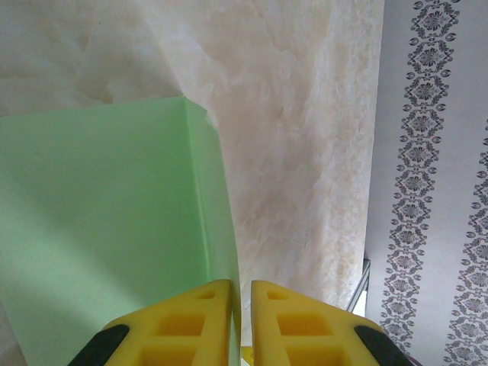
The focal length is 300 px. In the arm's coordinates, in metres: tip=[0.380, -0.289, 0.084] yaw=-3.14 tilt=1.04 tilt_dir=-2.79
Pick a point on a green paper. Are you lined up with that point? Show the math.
Green paper: pixel (116, 221)
Where the gripper would land if it went straight down: (115, 252)
Offset right in the image ≈ 0.001 m
Offset up in the image ≈ 0.014 m
Image right, in the arm's axes = (cos(yaw), sin(yaw)) = (cos(-3.14), sin(-3.14)) = (-1.000, -0.002)
Image up, in the arm's axes = (-sin(yaw), cos(yaw)) = (0.002, -1.000)
Move = offset right × image right + offset up × image up = 0.001 × (-1.000, -0.002) + 0.014 × (0.002, -1.000) = (-0.001, -0.014) m
New position = tip + move = (0.380, -0.289) + (-0.001, -0.014) = (0.379, -0.303) m
Length of the move = √((-0.001)² + (-0.014)²) = 0.014 m
Lined up (within 0.02 m)? 0.014 < 0.02, so yes
